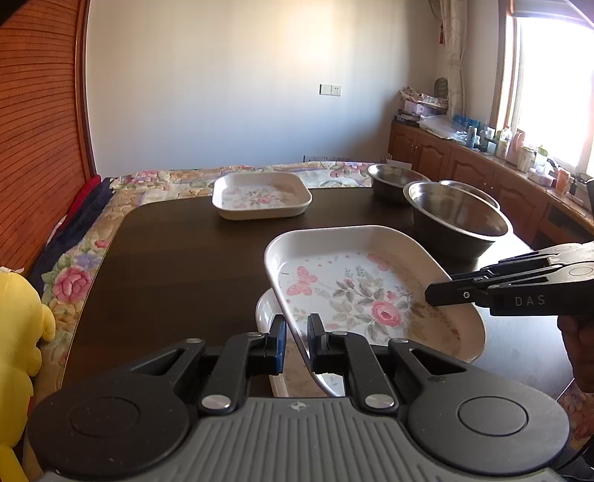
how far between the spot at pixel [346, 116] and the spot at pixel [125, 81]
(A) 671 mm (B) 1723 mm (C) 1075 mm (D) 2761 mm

(B)

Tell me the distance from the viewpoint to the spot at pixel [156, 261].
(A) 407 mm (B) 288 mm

(B)

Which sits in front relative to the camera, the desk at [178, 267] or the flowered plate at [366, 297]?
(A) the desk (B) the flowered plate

(B)

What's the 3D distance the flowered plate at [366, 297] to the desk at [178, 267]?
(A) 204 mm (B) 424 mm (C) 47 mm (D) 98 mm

(A)

